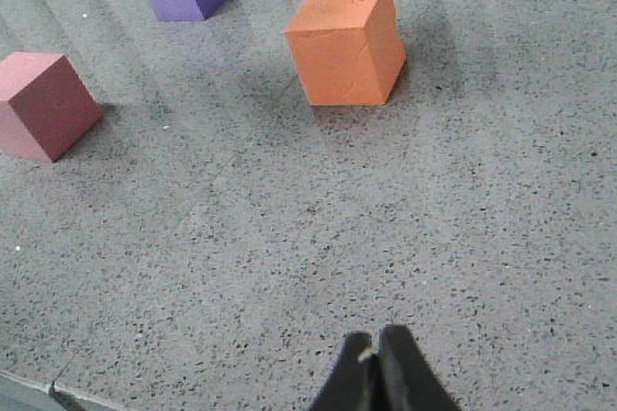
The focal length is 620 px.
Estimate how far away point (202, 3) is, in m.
0.60
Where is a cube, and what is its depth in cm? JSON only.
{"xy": [346, 46], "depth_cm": 41.6}
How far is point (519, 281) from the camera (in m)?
0.31
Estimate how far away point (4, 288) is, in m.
0.40
